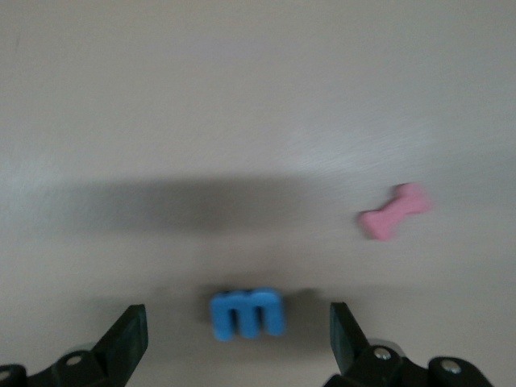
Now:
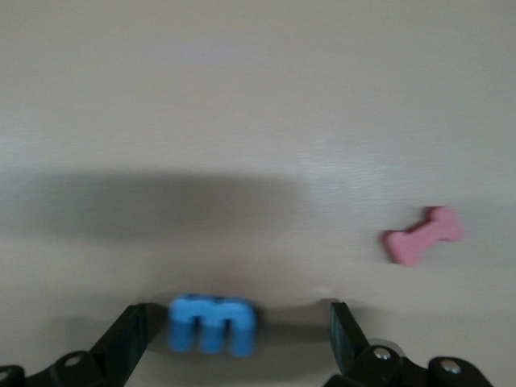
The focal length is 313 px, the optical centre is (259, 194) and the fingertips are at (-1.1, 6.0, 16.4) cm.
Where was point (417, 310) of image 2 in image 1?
[397, 277]
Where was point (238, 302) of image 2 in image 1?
[265, 290]
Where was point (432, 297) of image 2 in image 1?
[409, 263]
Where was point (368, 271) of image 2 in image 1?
[350, 249]
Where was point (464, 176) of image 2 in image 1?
[423, 153]
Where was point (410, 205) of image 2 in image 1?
[379, 186]
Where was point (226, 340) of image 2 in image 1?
[261, 324]
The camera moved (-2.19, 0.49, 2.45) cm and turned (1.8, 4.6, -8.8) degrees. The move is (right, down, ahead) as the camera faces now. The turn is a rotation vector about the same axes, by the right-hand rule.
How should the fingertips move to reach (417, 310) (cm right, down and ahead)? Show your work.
Match in image 1: (397, 277)
Lens distortion: small
Without the rotation = (397, 277) rotated by (-1.8, -4.6, 8.8) degrees = (355, 303)
Disparity in x = 355 - 417 = -62 px
Pixels from centre = 355 - 259 = 96 px
Depth = (focal length * move right - pixels from centre * move ahead) / disparity = (313 * (-2.19) - 96 * 2.45) / (-62) = (-685.47 - 235.2) / (-62) = -920.67 / (-62) = 14.8 cm
Right of the camera = (x - centre x) * depth / focal length = (417 - 259) * 14.8 / 313 = 7.5 cm
Down from the camera = (y - centre y) * depth / focal length = (310 - 194) * 14.8 / 313 = 5.5 cm
Offset = (right, down, depth) - fingertips = (7.5, 5.5, 14.8) - (-1.1, 6.0, 16.4) = (8.6, -0.5, -1.6) cm
Would closing now pinch that exact spot? no
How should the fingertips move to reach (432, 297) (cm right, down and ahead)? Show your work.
Match in image 1: (409, 263)
Lens distortion: small
Without the rotation = (409, 263) rotated by (-1.8, -4.6, 8.8) degrees = (368, 291)
Disparity in x = 368 - 432 = -64 px
Pixels from centre = 368 - 259 = 109 px
Depth = (focal length * move right - pixels from centre * move ahead) / disparity = (313 * (-2.19) - 109 * 2.45) / (-64) = (-685.47 - 267.05) / (-64) = -952.52 / (-64) = 14.9 cm
Right of the camera = (x - centre x) * depth / focal length = (432 - 259) * 14.9 / 313 = 8.2 cm
Down from the camera = (y - centre y) * depth / focal length = (297 - 194) * 14.9 / 313 = 4.9 cm
Offset = (right, down, depth) - fingertips = (8.2, 4.9, 14.9) - (-1.1, 6.0, 16.4) = (9.3, -1.1, -1.5) cm
Would closing now pinch that exact spot? no
